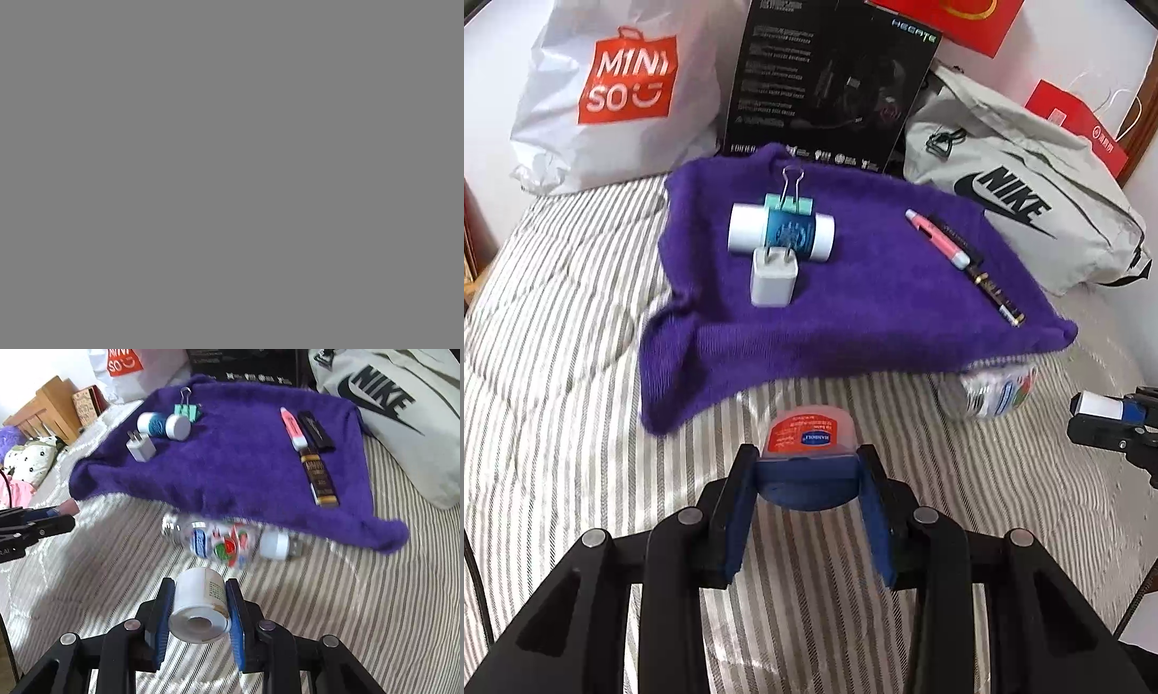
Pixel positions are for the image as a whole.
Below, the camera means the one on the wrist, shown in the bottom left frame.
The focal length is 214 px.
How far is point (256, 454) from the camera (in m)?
0.228
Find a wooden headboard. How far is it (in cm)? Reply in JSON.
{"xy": [46, 409], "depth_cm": 64.9}
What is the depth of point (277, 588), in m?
0.161
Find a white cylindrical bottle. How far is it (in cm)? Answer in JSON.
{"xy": [201, 607], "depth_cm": 8.7}
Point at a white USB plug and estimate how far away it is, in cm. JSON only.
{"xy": [278, 545], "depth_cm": 15.7}
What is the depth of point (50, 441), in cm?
93.2
